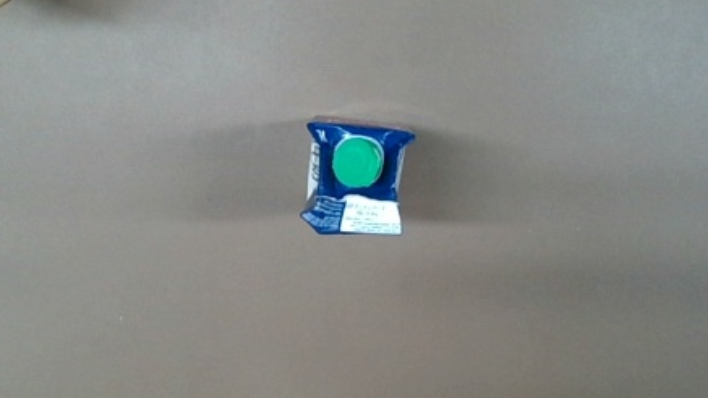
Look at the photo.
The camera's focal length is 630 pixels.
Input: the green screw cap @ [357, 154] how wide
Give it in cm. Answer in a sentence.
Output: A grasp on the green screw cap @ [357, 154] requires a jaw opening of about 3 centimeters.
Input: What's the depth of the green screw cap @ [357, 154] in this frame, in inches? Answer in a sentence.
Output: Along the camera's viewing axis, the green screw cap @ [357, 154] is 15 inches out.
